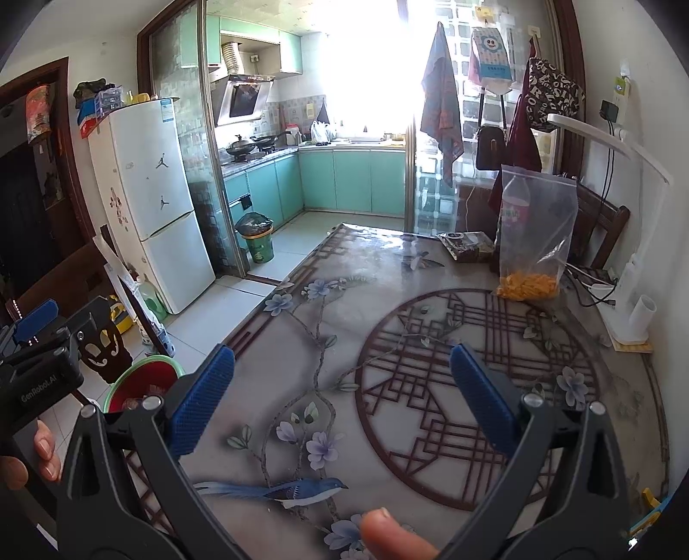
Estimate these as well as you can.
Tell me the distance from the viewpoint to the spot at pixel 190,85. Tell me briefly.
Roughly 1.24 m.
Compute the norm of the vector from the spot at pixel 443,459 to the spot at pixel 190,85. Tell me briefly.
Somewhere around 2.11 m.
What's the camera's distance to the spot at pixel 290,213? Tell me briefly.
2.87 m or so.
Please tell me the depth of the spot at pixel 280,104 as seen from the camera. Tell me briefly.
It's about 2.97 m away.
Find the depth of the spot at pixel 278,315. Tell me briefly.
It's 0.49 m away.
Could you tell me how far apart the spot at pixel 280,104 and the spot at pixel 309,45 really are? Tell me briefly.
0.92 m
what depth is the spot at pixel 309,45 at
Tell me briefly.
Somewhere near 2.38 m.
